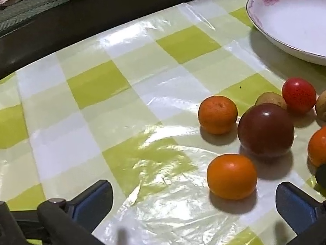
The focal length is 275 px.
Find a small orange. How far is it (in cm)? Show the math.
Position in the image: (231, 176)
Edge pixels: (206, 177), (257, 177)
Size in pixels = 257 - 206 = 51 px
Actual size ≈ 3.4 cm
Depth = focal length * actual size / size in pixels = 275 * 3.4 / 51 = 18.3 cm
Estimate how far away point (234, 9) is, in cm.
35.4
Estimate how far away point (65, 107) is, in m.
0.248
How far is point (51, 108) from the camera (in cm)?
24.7
